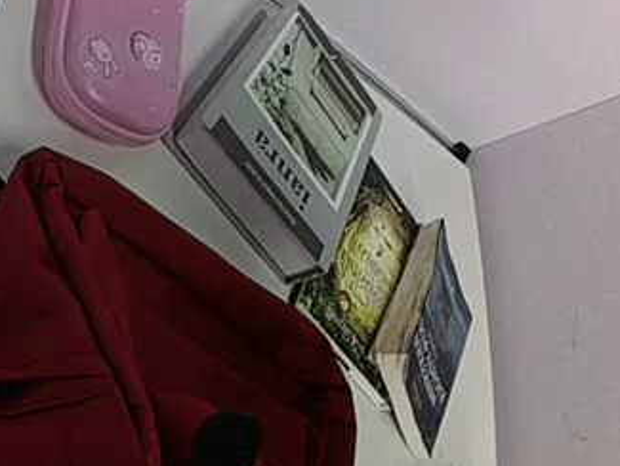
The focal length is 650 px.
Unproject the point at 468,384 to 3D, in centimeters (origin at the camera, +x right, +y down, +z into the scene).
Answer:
(18.9, 17.8, 74.3)

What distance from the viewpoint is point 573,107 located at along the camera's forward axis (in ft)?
2.844

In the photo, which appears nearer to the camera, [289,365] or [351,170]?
[289,365]

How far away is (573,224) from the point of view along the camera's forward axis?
83.6 cm

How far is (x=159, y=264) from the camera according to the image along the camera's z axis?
1.245ft

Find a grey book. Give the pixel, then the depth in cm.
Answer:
[275,128], 49.1 cm

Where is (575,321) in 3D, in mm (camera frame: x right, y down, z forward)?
(344, 115, 792)

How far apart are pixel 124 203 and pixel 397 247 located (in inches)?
14.04

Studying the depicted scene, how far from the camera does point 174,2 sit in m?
0.439

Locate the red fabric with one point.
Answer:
(65, 405)

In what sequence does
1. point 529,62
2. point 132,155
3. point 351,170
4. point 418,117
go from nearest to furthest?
point 132,155 → point 351,170 → point 529,62 → point 418,117

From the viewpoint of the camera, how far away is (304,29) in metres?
0.570

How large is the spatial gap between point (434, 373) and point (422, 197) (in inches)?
8.81

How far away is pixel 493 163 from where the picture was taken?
944 millimetres

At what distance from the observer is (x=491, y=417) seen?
0.782 m

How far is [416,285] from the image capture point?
61.6cm

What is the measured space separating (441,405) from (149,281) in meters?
0.387

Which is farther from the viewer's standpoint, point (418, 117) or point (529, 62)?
point (418, 117)

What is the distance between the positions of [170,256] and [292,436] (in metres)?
0.155
